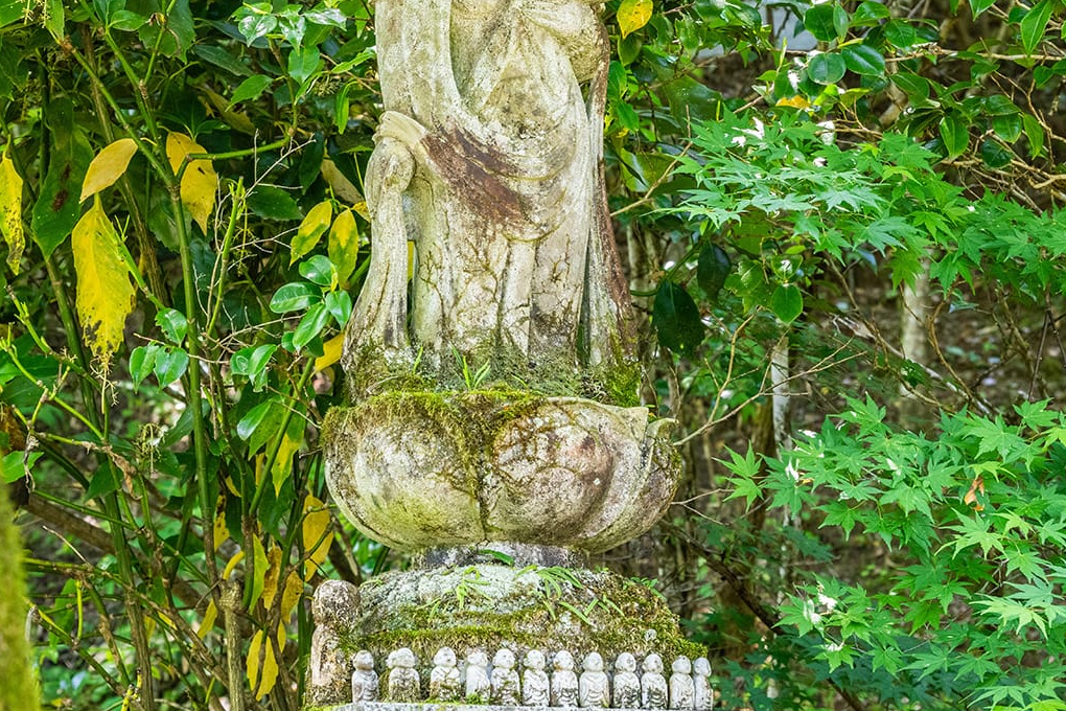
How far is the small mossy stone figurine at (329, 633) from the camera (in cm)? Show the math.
Opposite edges: (336, 579), (330, 704)
True size ~ 23.7 cm
Apparent size = sqrt((336 - 330)**2 + (704 - 579)**2) = 125 px
Focal length ~ 1830 px
Distance = focal length * true size / apparent size = 1830 * 23.7 / 125 = 347.0 cm
